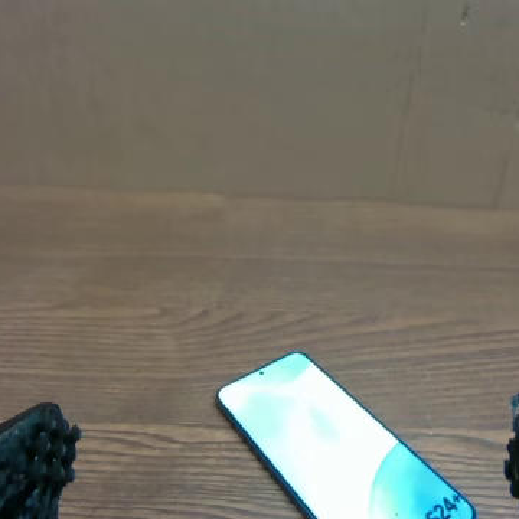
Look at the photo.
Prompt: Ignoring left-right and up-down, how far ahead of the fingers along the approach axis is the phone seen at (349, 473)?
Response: 11.4cm

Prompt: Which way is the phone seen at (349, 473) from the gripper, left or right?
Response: right

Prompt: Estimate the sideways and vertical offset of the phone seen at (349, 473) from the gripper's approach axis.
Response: 3.1cm to the right, 15.2cm down

